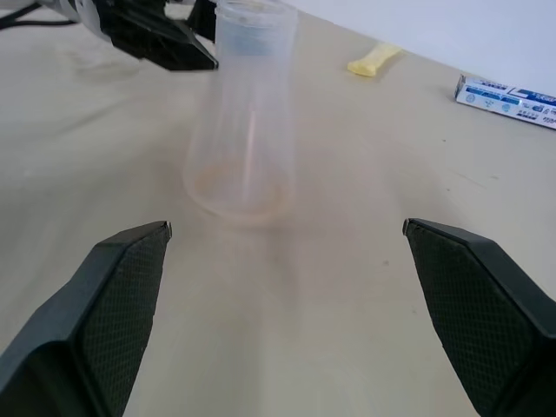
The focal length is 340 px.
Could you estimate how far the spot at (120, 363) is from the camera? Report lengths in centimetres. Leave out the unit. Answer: 6.7
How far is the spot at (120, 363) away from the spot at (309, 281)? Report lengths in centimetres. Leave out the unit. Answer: 15.9
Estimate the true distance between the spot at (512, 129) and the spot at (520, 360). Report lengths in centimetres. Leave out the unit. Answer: 52.7
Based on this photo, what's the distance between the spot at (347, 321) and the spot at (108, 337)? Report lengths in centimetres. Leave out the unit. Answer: 15.7
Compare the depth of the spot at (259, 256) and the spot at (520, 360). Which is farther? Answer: spot at (259, 256)
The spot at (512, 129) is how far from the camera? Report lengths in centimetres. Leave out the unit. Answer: 47.5
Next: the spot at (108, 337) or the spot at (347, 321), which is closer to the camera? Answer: spot at (108, 337)
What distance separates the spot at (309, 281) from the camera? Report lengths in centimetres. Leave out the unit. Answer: 21.6
